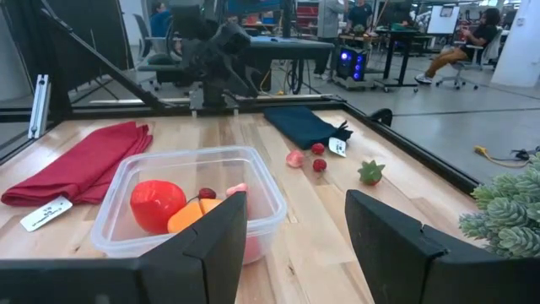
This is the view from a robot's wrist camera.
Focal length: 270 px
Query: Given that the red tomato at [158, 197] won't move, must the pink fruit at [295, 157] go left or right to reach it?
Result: Left.
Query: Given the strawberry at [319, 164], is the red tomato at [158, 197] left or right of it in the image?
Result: Left.
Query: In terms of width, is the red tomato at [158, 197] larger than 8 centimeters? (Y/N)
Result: N.
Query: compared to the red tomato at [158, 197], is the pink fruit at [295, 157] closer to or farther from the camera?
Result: Farther.
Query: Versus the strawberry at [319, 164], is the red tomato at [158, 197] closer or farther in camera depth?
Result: Closer.
